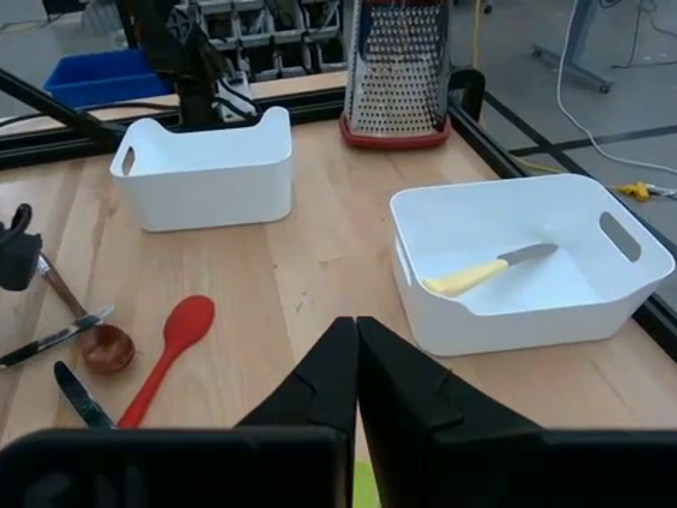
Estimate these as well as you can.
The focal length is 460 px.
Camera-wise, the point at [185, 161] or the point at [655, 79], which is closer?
point at [185, 161]
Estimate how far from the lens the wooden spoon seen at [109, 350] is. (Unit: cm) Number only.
37.3
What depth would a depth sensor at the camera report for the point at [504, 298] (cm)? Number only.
43.4
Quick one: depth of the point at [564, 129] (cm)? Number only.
245.5
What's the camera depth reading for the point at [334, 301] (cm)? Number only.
43.5
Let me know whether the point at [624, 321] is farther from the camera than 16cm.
yes
